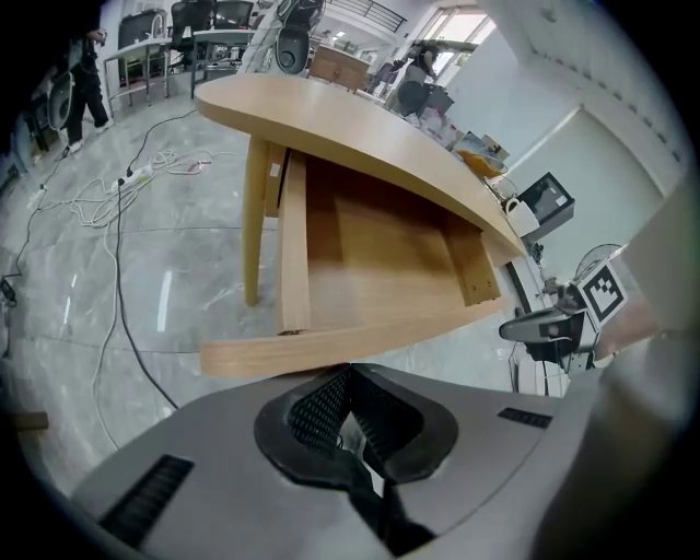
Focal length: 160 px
From the camera, how far is the point at (226, 225)?
[A] 1.181 meters
[B] 0.772 meters
[C] 0.504 meters
C

How far back from the lens is the point at (451, 377)?
[A] 0.623 meters
[B] 0.944 meters
[C] 0.412 meters
[D] 1.430 meters
A

0.2 meters: is the point at (248, 290) farther than that from the camera?
[A] Yes
[B] No
A

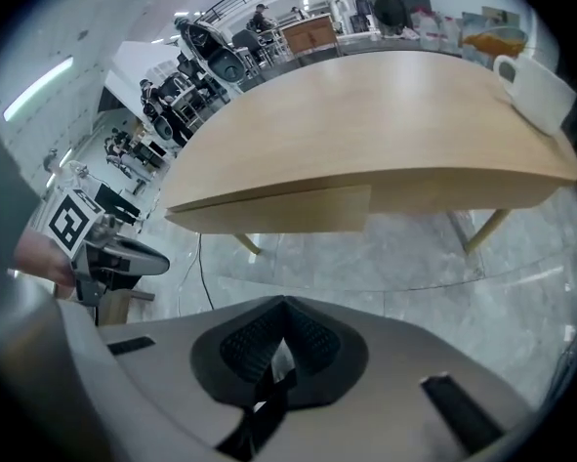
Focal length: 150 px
From the camera, how far is the point at (402, 302)?
[A] 0.765 meters
[B] 0.387 meters
B

How far back from the lens is the point at (222, 296)?
[A] 0.669 meters
[B] 1.345 meters
A

0.47 meters: is the point at (298, 236) farther than that from the camera?
[A] No
[B] Yes
B

